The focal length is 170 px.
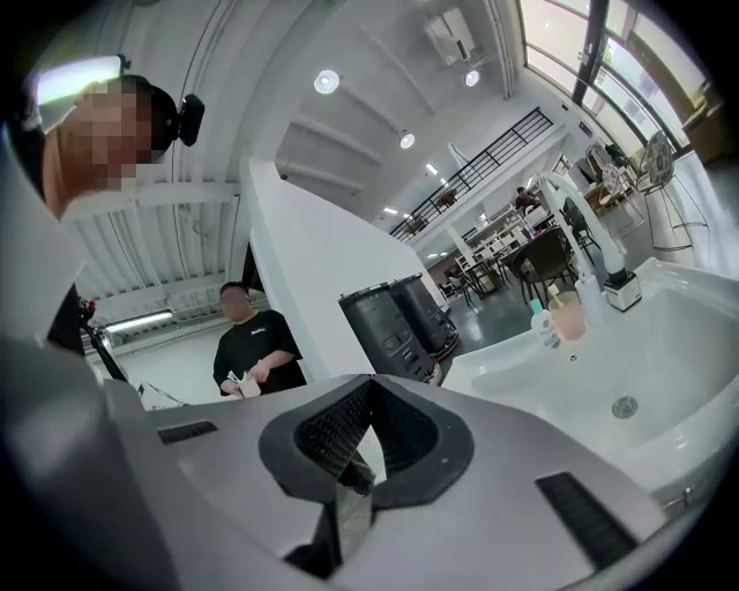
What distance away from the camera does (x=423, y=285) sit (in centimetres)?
225.8

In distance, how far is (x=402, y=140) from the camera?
14.131ft

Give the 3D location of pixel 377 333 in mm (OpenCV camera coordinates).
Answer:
(37, 328, 1295)

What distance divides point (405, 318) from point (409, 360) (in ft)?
2.504

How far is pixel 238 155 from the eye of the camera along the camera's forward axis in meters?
1.149

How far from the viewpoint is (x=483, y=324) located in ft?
6.909

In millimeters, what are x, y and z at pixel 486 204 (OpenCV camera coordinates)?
(3776, -2797, 4830)

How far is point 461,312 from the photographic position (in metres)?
3.516

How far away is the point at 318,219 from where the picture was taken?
260.0 cm

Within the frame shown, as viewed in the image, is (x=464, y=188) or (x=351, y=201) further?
(x=351, y=201)

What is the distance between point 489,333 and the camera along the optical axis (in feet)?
5.787

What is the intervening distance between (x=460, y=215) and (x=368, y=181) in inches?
139.36

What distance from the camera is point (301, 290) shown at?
34.39 inches

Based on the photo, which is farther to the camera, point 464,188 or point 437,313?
point 464,188

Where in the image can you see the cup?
(567, 319)

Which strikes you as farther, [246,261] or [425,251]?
[425,251]

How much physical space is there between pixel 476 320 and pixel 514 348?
2.413 m

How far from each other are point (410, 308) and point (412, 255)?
9.294 ft
